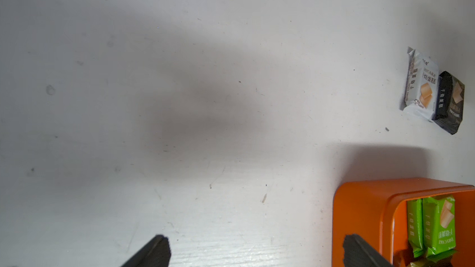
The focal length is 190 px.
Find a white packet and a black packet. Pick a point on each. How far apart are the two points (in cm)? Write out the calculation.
White packet: pixel (422, 81), depth ≈ 25.2 cm
Black packet: pixel (450, 101), depth ≈ 28.0 cm
Offset across the image ≈ 6.9 cm
Depth offset = 28.0 − 25.2 = 2.8 cm
Distance = √(offset across the image² + depth offset²) = √(6.9² + 2.8²) = 7.4 cm
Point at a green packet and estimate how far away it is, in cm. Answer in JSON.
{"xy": [439, 207], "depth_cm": 22.7}
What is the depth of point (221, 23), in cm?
16.2
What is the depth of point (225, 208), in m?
0.160
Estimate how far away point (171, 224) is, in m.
0.144
